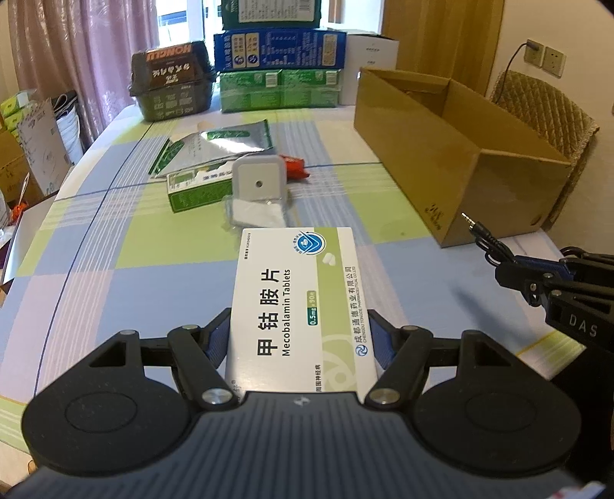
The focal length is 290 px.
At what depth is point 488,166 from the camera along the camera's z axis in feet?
0.762

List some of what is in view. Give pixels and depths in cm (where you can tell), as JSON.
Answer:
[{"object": "table", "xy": [114, 250], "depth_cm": 29.6}, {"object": "open cardboard box", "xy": [460, 164], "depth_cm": 25.1}, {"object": "red packet", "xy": [295, 166], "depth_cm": 39.1}, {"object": "clear bag", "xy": [257, 214]}, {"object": "small green carton", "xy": [191, 188], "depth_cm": 33.7}]

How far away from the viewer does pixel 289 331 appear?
0.433ft

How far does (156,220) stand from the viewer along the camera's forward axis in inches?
13.20

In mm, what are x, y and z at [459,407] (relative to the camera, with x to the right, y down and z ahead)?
(36, 37, 50)

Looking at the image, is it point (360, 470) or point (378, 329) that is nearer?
point (360, 470)

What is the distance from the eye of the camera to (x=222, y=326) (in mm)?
124

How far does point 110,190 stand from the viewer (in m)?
0.381

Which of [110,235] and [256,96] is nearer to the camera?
[110,235]

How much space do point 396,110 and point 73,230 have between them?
0.494m

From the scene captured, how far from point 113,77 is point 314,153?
150.0 centimetres

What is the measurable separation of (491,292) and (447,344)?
0.246 meters

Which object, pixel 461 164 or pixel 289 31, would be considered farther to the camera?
pixel 289 31

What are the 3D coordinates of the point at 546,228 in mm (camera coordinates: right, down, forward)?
(440, -29, 374)

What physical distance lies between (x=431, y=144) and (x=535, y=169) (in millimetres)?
137

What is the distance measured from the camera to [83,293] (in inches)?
9.75

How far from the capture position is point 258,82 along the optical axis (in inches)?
21.22

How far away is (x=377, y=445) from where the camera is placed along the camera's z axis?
0.147 feet
